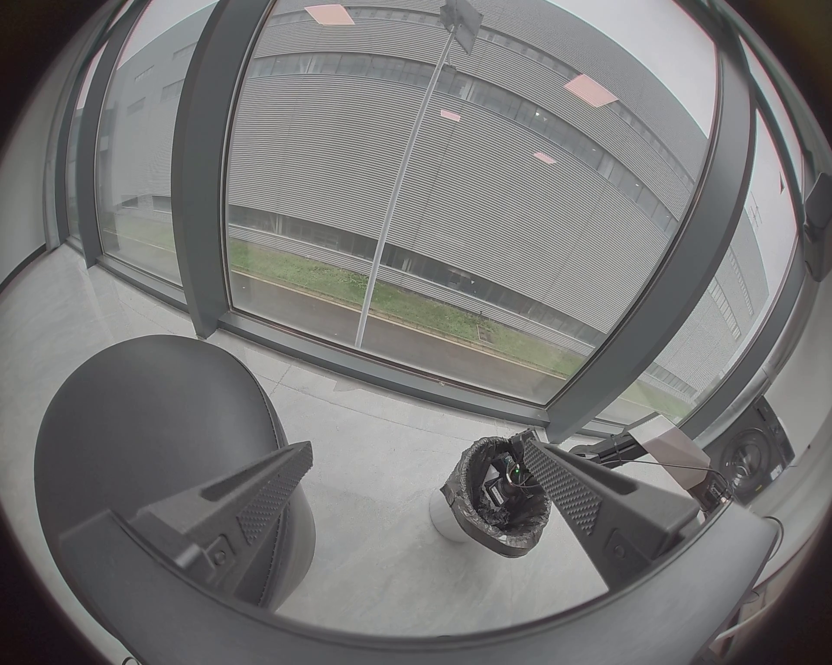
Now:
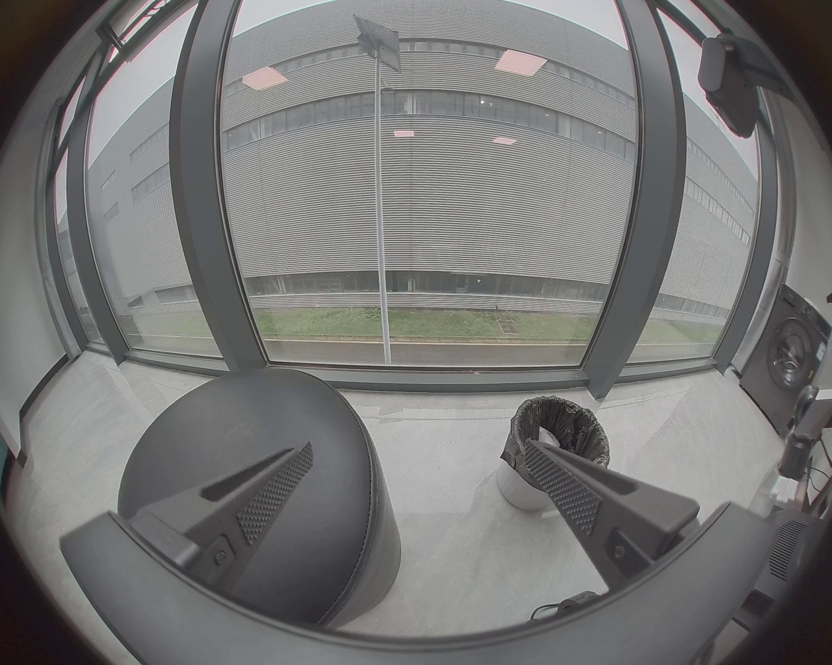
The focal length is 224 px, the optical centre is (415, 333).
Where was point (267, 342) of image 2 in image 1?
[238, 285]
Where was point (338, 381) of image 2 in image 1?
[298, 351]
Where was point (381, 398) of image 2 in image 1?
[337, 381]
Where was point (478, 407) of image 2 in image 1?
[432, 419]
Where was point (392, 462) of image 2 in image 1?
[329, 454]
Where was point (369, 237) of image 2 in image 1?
[380, 205]
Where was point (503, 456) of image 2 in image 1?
[443, 489]
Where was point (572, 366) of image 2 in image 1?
[537, 404]
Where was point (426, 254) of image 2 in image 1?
[429, 246]
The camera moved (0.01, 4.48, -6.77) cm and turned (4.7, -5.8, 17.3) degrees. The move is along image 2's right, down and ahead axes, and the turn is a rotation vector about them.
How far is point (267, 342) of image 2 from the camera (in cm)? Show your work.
Match in image 1: (238, 285)
Lens distortion: too large to triangulate
Depth by eye: about 83.2 cm
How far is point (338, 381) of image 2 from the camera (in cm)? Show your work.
Match in image 1: (298, 351)
Lens distortion: too large to triangulate
Depth by eye: about 81.5 cm
